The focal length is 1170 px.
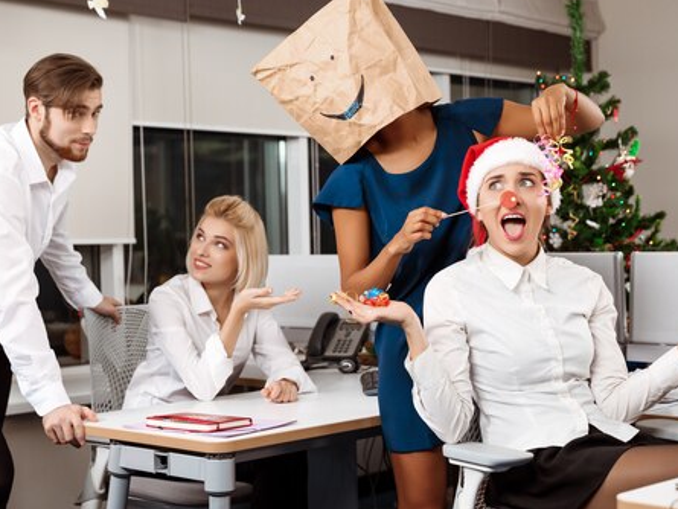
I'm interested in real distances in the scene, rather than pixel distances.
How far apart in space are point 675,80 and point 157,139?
337cm

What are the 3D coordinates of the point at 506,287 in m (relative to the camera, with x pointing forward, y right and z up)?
(2.57, 0.37, -0.07)

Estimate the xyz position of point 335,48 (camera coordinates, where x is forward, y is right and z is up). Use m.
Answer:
(2.57, -0.01, 0.45)

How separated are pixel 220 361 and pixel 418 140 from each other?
905 mm

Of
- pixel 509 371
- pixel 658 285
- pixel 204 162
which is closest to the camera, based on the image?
pixel 509 371

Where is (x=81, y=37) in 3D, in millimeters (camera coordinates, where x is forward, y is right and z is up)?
(4212, -927, 781)

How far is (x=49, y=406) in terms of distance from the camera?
2.66 metres

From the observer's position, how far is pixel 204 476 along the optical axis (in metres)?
2.55

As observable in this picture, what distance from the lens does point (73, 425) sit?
104 inches

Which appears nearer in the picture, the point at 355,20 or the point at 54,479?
the point at 355,20

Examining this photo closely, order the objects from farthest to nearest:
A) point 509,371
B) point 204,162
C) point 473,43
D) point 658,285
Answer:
1. point 473,43
2. point 204,162
3. point 658,285
4. point 509,371

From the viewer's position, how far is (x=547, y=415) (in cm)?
247

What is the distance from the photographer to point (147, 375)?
3.31m

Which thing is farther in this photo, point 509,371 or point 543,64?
point 543,64

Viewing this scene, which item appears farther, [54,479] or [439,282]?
[54,479]

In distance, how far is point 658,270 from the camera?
11.1 ft

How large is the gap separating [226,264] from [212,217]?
14 centimetres

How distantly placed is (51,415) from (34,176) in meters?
0.62

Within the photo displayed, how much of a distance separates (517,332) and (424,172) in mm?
425

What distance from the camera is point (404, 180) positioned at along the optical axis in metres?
2.63

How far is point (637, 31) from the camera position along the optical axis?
6.74 metres

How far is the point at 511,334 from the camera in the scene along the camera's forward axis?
251cm

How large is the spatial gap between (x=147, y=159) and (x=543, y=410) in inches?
98.1
